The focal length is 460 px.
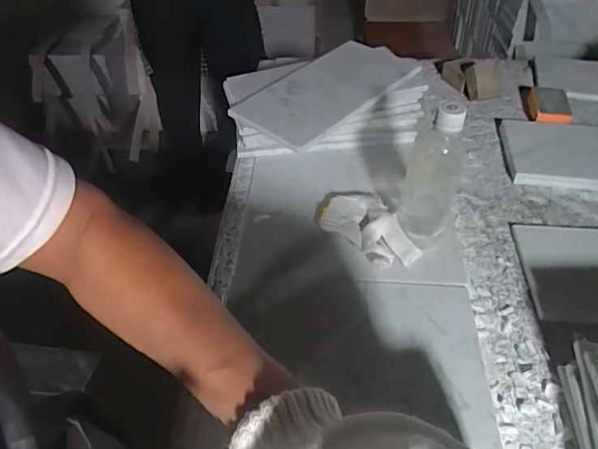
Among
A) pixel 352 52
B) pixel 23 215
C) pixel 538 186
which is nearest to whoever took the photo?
pixel 23 215

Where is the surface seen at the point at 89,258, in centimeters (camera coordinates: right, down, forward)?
(-13.2, 2.2, 28.4)

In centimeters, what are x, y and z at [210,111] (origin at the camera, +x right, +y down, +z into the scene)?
(-34.0, -43.4, 173.5)

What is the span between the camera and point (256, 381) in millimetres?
236

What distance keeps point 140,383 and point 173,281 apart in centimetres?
51.8

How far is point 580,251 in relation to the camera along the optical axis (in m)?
0.633

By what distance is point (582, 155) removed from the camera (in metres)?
0.766

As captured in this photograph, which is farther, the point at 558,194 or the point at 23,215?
the point at 558,194

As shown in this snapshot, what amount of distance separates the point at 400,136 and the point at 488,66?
0.967 ft

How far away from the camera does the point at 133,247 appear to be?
29.9 centimetres

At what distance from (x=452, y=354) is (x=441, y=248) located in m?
0.147

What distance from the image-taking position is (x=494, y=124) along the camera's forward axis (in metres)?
0.859

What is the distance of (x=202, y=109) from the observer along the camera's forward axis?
175.3 centimetres

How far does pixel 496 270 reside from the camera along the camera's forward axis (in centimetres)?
62.2

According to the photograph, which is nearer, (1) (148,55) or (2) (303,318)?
(2) (303,318)

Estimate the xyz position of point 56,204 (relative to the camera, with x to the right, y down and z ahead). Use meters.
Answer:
(-0.146, -0.012, 0.270)

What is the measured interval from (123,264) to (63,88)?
1767mm

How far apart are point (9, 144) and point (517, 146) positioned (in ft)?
2.498

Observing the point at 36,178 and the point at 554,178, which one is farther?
the point at 554,178

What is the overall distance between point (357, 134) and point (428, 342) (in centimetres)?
39.0

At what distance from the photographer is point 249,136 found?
0.727 metres

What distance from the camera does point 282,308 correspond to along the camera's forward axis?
1.925 ft

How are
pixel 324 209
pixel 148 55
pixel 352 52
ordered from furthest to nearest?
pixel 148 55, pixel 352 52, pixel 324 209
